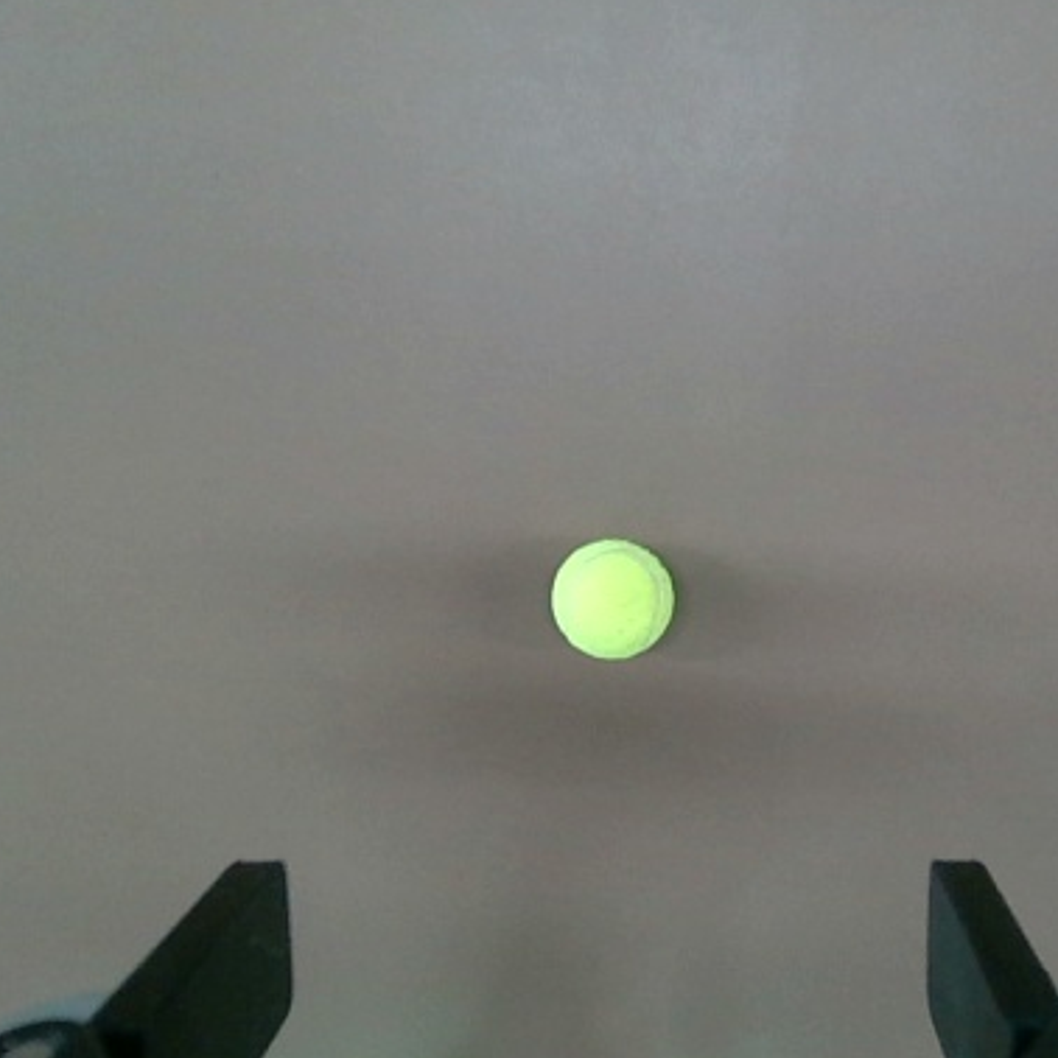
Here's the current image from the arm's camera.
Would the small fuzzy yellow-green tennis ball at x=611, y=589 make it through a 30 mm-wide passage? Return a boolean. false
